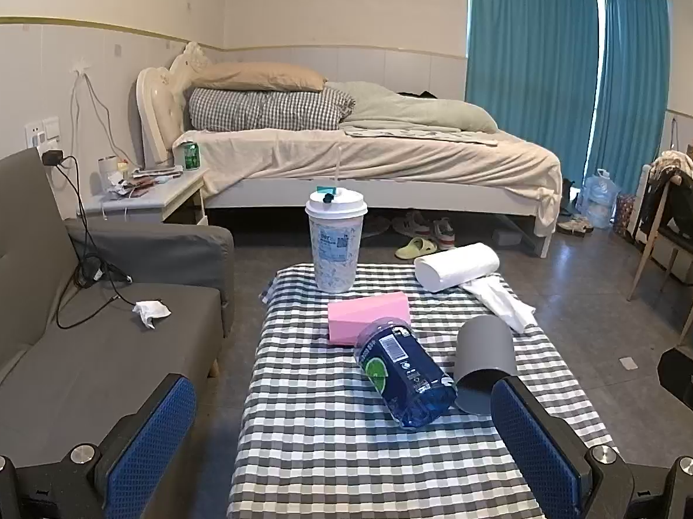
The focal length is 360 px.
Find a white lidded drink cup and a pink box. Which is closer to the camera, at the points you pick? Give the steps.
White lidded drink cup: at (334, 244), depth ≈ 50.9 cm
Pink box: at (367, 314), depth ≈ 42.1 cm
Compare the depths: 42.1 < 50.9
Answer: pink box
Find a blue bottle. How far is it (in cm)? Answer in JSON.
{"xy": [405, 378], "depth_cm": 32.0}
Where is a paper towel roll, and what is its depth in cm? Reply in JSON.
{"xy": [458, 265], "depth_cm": 56.4}
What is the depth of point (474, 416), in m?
0.348
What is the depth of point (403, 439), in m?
0.326
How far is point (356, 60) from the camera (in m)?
2.676
